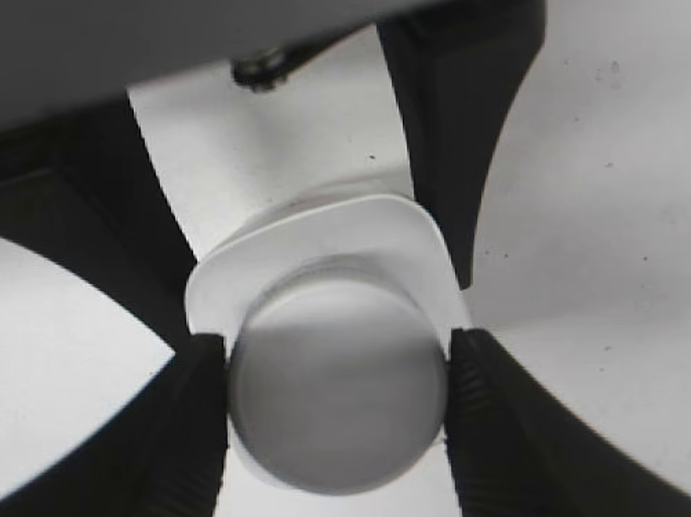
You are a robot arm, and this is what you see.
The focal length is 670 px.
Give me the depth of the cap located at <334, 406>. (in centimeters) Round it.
Approx. 12 cm.
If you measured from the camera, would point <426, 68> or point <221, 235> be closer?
Point <426, 68>.
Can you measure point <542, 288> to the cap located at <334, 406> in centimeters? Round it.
Approx. 14 cm.
